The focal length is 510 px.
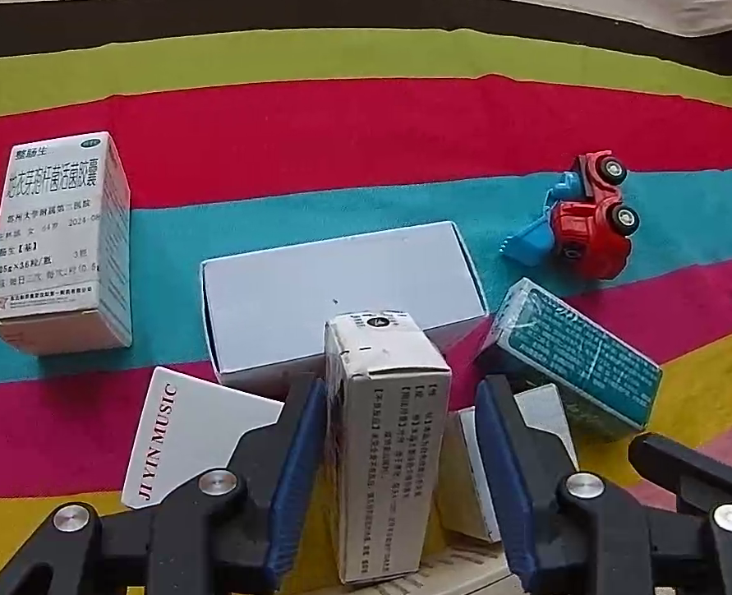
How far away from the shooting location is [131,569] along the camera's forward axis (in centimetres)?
6.9

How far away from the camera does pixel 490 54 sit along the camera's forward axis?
266 millimetres

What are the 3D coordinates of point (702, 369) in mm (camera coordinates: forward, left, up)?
(208, -164, -39)

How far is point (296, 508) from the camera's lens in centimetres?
8.7

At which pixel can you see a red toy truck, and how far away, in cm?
(586, 221), 19.3 cm

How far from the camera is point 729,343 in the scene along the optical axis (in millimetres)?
217

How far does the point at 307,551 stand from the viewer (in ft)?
0.496

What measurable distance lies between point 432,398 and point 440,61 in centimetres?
21.0

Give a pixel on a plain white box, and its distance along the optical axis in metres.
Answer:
(342, 294), 0.146 metres

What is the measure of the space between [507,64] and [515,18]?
0.189 ft

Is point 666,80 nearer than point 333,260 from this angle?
No

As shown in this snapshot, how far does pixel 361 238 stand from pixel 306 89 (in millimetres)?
113

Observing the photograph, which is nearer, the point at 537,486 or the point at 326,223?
the point at 537,486

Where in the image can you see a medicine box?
[66, 246]

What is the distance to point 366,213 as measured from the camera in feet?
0.677

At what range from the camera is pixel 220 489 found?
0.261ft

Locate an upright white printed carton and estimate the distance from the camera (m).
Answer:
[382, 441], 0.113 m

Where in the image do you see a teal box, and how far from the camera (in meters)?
[580, 359], 0.167 meters

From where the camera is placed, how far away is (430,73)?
24.8cm

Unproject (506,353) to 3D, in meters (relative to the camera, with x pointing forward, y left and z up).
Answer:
(0.166, -0.047, -0.020)

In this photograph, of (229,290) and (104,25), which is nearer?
(229,290)

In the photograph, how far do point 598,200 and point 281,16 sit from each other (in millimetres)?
193
